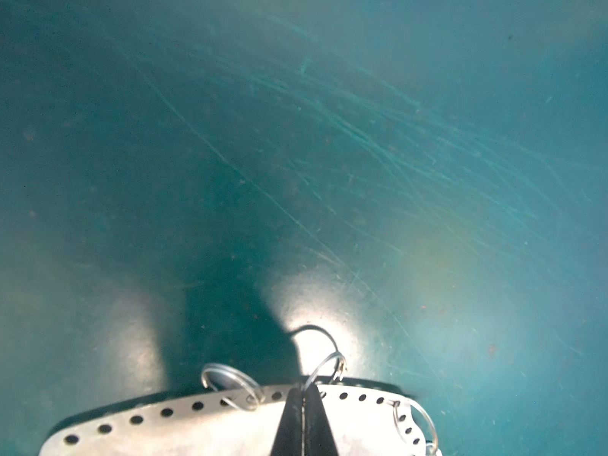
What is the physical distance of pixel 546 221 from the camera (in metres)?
0.118

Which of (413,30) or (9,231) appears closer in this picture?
(9,231)

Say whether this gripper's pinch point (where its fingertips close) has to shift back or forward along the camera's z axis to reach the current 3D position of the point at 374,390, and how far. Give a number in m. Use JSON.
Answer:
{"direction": "forward", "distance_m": 0.018}

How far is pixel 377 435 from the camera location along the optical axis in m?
0.113

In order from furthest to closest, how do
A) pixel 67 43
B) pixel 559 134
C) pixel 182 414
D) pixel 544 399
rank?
pixel 544 399, pixel 559 134, pixel 182 414, pixel 67 43

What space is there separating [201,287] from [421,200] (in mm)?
84

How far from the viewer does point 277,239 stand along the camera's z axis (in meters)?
0.086

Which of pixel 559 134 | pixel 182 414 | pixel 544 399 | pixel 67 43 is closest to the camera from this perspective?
pixel 67 43

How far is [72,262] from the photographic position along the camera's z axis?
71 millimetres

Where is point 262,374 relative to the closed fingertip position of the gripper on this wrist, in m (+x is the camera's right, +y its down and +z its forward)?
(-0.014, -0.007, 0.004)

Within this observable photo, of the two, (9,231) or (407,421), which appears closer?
(9,231)

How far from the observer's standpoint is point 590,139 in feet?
0.379

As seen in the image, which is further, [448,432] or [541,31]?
[448,432]

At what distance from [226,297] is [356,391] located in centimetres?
6.8

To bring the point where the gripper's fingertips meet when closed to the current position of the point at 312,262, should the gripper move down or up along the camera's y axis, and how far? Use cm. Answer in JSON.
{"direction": "up", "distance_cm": 4.7}

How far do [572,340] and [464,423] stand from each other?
0.077 m

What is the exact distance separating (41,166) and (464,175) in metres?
0.134

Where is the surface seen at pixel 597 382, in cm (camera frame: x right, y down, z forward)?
(18.9, 9.2, 15.7)

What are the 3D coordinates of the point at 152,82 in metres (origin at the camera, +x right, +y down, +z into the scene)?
(-0.040, -0.035, 0.070)

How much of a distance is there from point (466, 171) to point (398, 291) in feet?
0.166

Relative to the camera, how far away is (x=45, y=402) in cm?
7.4

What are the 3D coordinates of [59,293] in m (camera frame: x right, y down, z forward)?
(-0.070, 0.017, 0.071)

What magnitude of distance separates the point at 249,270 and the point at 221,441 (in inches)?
2.59

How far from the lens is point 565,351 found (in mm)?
141

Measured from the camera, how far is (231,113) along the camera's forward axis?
0.076 metres

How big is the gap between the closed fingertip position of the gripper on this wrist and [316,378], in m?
0.012

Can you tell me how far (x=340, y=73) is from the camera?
82mm
